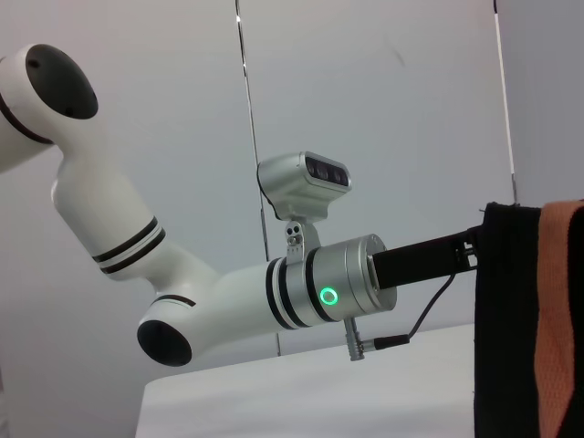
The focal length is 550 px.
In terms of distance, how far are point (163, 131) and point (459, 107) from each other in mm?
444

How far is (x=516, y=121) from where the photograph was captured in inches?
33.17

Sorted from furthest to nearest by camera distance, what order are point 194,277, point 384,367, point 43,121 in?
point 384,367
point 194,277
point 43,121

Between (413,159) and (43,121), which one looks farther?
(413,159)

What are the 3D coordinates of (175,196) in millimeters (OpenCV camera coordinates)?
(-178, -34, 802)

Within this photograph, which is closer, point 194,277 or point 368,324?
point 194,277

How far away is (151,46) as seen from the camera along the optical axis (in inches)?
31.02

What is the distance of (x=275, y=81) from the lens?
81.1 cm

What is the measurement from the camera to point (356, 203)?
0.835 meters

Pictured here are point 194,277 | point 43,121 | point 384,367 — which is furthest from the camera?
point 384,367

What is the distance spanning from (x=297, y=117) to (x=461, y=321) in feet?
1.341

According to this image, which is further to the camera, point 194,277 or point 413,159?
point 413,159

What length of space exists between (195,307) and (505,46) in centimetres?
63.1

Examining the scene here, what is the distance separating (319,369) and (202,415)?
0.178 metres

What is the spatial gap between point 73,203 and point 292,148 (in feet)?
1.325

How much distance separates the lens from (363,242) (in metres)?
0.443

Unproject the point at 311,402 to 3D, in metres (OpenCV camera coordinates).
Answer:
(0.016, 0.223, 0.677)

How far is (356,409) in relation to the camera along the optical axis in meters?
0.645

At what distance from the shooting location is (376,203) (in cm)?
83.8

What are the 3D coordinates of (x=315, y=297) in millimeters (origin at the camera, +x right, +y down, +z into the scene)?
(14, 64, 452)

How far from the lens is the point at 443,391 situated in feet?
2.171

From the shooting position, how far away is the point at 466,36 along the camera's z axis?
0.843 meters

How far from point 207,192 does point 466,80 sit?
42.6 centimetres
